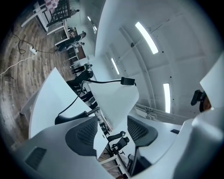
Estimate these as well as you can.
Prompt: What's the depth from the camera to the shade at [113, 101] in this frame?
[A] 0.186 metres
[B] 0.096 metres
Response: [A] 0.186 metres

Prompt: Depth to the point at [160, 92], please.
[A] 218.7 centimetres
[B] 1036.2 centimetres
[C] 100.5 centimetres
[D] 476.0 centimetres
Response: [A] 218.7 centimetres

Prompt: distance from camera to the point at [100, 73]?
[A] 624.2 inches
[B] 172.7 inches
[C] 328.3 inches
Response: [B] 172.7 inches

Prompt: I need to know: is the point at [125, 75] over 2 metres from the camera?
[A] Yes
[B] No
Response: [A] Yes

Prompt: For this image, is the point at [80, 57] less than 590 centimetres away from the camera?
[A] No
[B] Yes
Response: [B] Yes

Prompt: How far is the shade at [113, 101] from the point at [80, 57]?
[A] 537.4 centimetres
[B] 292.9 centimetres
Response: [A] 537.4 centimetres

